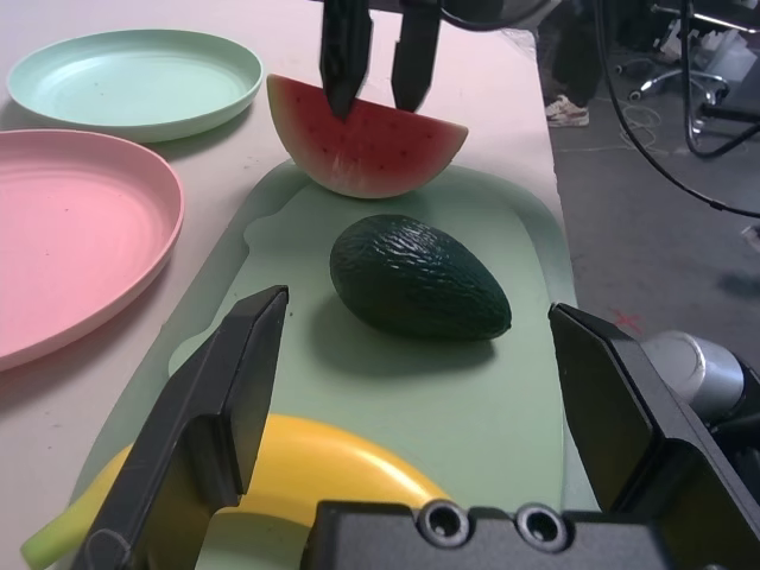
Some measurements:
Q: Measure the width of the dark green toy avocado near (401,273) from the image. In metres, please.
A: 0.058
